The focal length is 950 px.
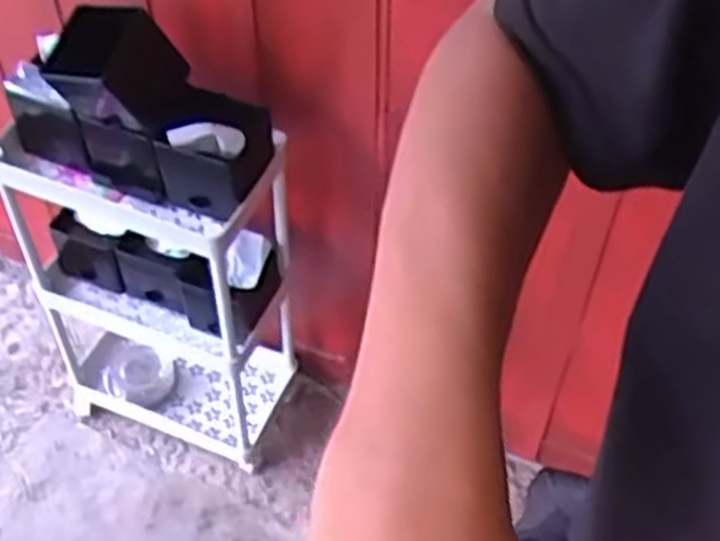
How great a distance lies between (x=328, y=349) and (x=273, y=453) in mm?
199

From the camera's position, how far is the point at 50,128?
1276 mm

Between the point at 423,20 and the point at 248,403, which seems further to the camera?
the point at 248,403

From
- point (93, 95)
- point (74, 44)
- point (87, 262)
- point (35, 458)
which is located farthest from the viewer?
point (35, 458)

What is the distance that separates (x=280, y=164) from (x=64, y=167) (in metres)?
0.29

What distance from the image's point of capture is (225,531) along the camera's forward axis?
1.56 metres

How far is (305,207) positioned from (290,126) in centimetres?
18.2

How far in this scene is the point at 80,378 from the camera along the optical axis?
1643 mm

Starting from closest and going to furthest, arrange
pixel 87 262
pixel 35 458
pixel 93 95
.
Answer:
pixel 93 95
pixel 87 262
pixel 35 458

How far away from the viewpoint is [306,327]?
1599 mm

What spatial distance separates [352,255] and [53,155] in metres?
0.48

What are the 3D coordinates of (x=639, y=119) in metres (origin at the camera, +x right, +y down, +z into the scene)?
(0.101, -0.055, 0.345)

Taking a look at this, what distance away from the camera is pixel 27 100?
1245 millimetres

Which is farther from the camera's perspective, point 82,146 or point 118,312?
point 118,312

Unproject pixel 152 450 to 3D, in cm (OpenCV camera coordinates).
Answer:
(-35.8, 31.1, 164.2)

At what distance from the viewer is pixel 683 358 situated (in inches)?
12.21

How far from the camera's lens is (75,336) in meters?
1.71

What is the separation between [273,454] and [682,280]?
54.07 inches

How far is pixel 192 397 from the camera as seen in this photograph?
166.0 centimetres

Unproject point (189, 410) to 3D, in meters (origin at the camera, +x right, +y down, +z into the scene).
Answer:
(-0.294, 0.241, 1.639)

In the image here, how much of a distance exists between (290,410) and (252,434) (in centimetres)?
9.0

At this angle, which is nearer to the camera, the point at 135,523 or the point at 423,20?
the point at 423,20

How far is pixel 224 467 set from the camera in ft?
5.31
